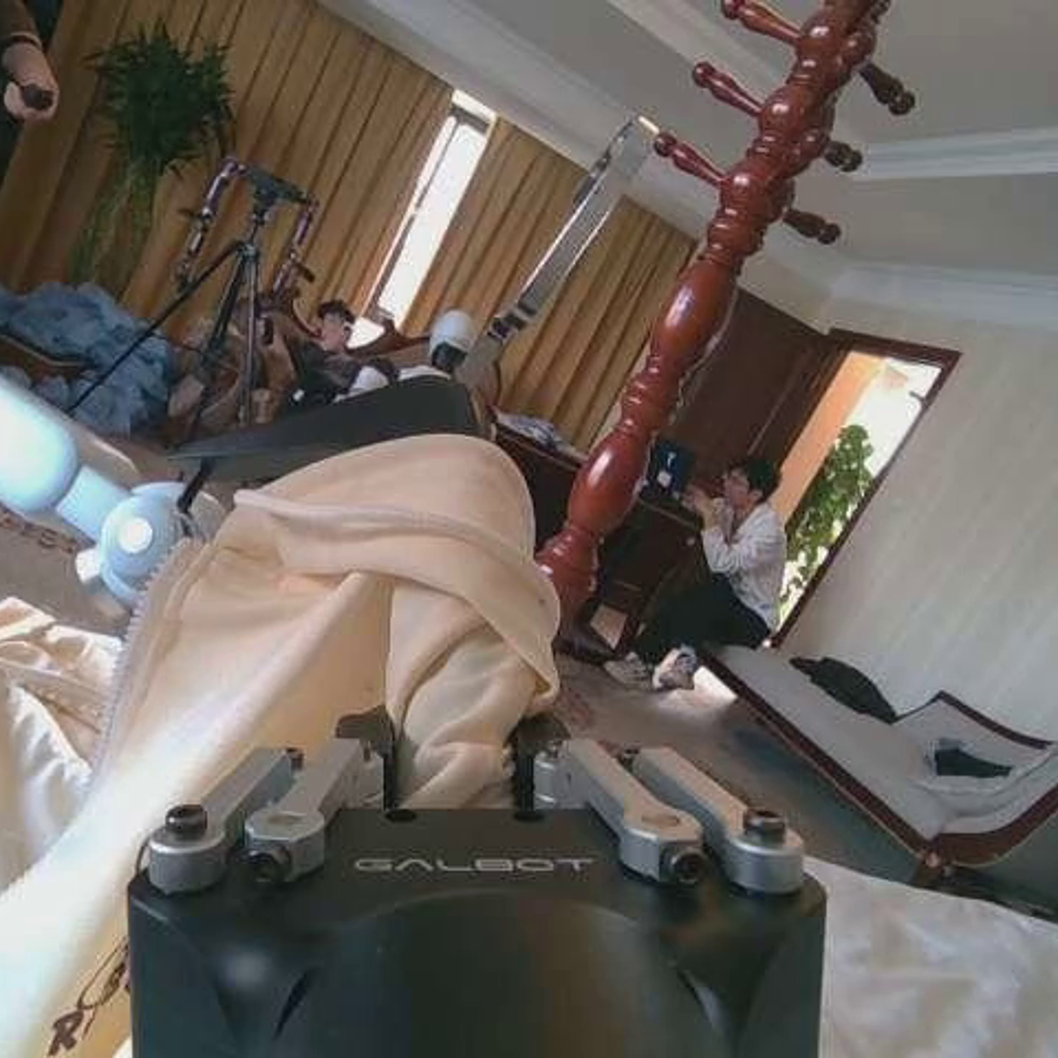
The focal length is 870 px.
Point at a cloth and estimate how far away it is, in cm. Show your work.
Position in the image: (743, 552)
Edges: (709, 563), (784, 567)
Size in pixels = √((784 - 709)² + (567 - 563)²) = 75 px
True size ≈ 35.5 cm
Depth = focal length × true size / size in pixels = 870 × 35.5 / 75 = 411.8 cm
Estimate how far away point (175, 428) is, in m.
3.83
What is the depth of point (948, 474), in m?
4.14
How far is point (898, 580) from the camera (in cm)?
417.6
